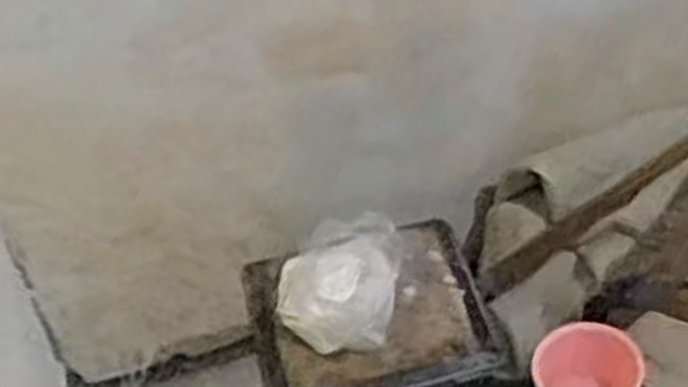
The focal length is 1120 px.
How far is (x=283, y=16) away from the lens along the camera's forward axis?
156.4 centimetres

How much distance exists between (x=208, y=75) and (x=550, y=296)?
0.579 meters

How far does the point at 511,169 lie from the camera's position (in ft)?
5.605

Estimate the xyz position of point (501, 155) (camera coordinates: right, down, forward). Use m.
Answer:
(0.254, -0.061, 1.793)

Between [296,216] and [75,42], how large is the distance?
16.64 inches

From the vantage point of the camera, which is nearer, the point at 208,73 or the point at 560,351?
the point at 560,351

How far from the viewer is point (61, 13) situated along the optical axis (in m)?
1.461

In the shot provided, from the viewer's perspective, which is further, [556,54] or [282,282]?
[556,54]

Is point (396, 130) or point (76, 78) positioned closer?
point (76, 78)

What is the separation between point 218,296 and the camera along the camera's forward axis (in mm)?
1774

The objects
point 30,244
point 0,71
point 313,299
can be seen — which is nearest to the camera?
point 313,299

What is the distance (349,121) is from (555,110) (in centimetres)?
34.3

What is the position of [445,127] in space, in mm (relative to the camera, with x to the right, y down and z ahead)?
(158, -103, 1745)

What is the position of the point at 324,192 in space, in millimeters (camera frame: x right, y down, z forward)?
(-28, -2, 1725)

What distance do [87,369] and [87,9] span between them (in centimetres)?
59.4

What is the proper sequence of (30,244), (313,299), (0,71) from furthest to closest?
(30,244), (0,71), (313,299)

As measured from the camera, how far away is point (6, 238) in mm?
1619

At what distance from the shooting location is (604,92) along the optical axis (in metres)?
1.775

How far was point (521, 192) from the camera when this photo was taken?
5.513 feet

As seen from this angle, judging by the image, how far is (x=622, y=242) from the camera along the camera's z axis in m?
1.615

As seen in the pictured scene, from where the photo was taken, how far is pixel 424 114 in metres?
1.724

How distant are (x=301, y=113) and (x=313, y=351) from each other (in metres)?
0.413

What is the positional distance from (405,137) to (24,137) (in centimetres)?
54.7
